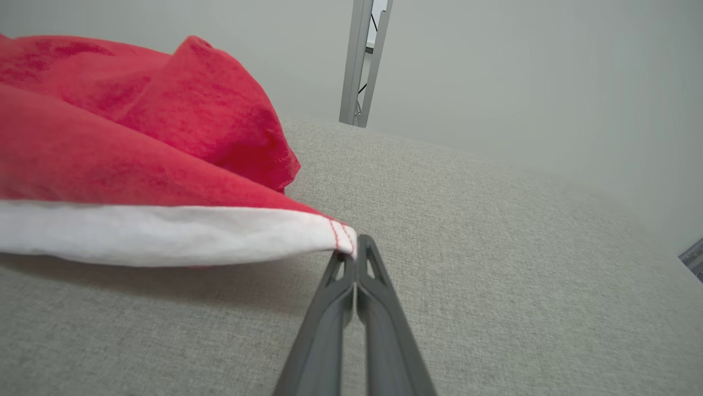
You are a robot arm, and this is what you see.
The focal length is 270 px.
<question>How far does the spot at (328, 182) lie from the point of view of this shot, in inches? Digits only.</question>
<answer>8.7</answer>
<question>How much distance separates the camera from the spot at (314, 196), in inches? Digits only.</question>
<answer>8.1</answer>
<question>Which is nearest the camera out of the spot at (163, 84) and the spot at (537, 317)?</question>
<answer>spot at (163, 84)</answer>
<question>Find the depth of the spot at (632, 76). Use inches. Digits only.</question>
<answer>19.2</answer>
